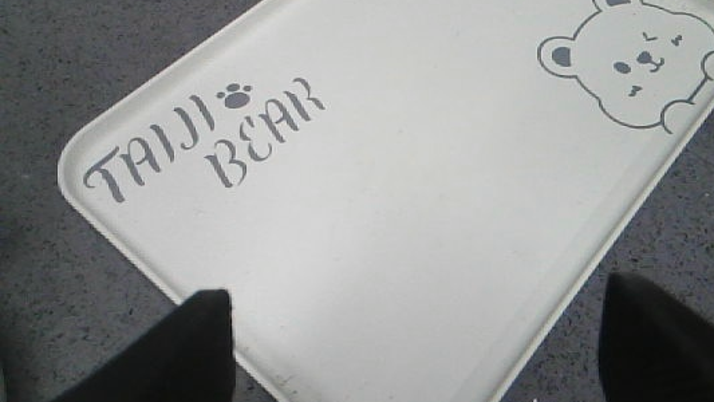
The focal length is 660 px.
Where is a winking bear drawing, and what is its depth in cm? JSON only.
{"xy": [638, 55], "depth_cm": 43.4}
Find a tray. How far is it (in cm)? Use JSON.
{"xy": [403, 156], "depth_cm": 38.6}
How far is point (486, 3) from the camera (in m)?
0.456
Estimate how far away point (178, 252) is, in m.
0.347
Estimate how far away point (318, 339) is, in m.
0.325
